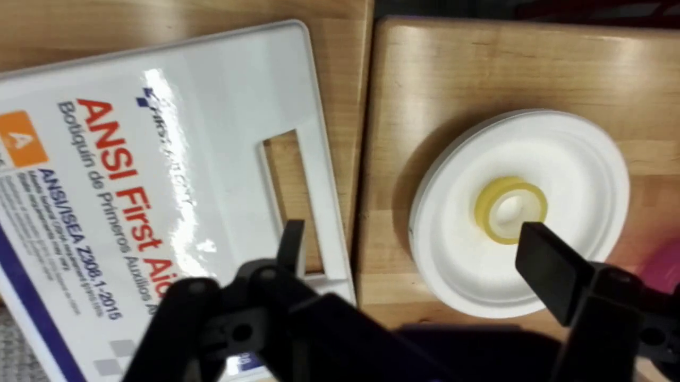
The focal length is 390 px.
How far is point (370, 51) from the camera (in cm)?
24.1
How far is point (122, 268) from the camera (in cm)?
22.5
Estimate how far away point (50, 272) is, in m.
0.220
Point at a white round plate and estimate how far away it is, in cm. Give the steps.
Location: (589, 154)
Endpoints: (425, 282), (609, 137)
Size in the image = √((609 − 425)² + (282 − 137)²) = 234 px
True size ≈ 15.5 cm
Depth = focal length × true size ÷ size in the image = 390 × 15.5 ÷ 234 = 25.8 cm
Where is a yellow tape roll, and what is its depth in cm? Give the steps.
Location: (485, 207)
Endpoints: (481, 230), (536, 185)
Size in the image = √((536 − 481)² + (230 − 185)²) = 71 px
True size ≈ 4.7 cm
Depth = focal length × true size ÷ size in the image = 390 × 4.7 ÷ 71 = 25.8 cm
